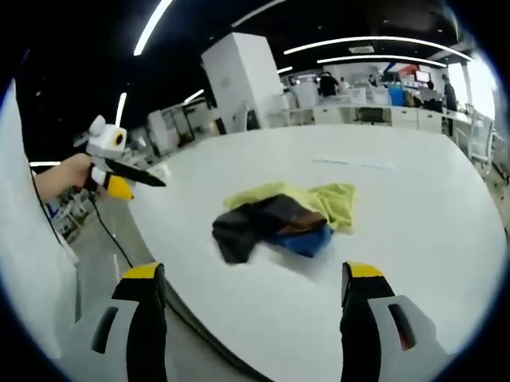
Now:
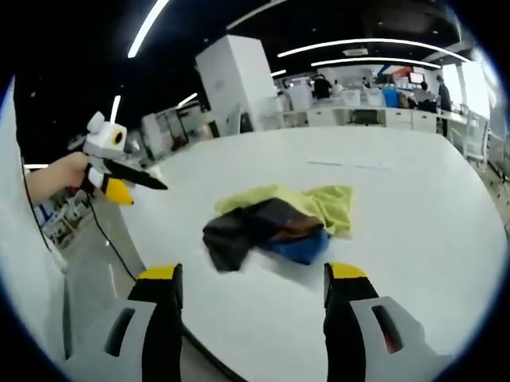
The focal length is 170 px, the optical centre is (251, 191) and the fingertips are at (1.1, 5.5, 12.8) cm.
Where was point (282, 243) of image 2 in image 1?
[287, 237]
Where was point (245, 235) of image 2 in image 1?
[252, 230]
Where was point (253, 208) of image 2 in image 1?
[261, 204]
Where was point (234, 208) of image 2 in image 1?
[242, 204]
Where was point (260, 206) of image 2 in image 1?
[267, 202]
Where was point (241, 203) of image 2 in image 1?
[249, 199]
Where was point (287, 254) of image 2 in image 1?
[292, 247]
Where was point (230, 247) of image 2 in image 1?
[239, 241]
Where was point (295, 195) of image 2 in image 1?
[300, 192]
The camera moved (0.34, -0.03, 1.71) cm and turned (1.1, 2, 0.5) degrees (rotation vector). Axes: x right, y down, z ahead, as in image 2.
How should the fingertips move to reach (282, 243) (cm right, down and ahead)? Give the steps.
Match in image 1: (287, 237)
Lens distortion: small
Corrected for the turn = (287, 237) rotated by (-1.1, -2, -0.5) degrees = (281, 240)
Parallax in y = 240 − 243 = -3 px, too small to triangulate
Depth ≈ 24.5 cm
Right of the camera ≈ 4.7 cm
Down from the camera ≈ 8.0 cm
Offset = (right, down, depth) − fingertips = (4.7, 8.0, 24.5) − (1.1, 5.5, 12.8) = (3.6, 2.5, 11.7) cm
Would the fingertips close on that exact spot? no
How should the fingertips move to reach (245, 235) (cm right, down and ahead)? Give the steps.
Match in image 1: (252, 230)
Lens distortion: small
Corrected for the turn = (252, 230) rotated by (-1.1, -2, -0.5) degrees = (246, 233)
Parallax in y = 233 − 235 = -2 px, too small to triangulate
Depth ≈ 30.7 cm
Right of the camera ≈ -1.2 cm
Down from the camera ≈ 8.3 cm
Offset = (right, down, depth) − fingertips = (-1.2, 8.3, 30.7) − (1.1, 5.5, 12.8) = (-2.3, 2.8, 17.9) cm
Would the fingertips close on that exact spot? no
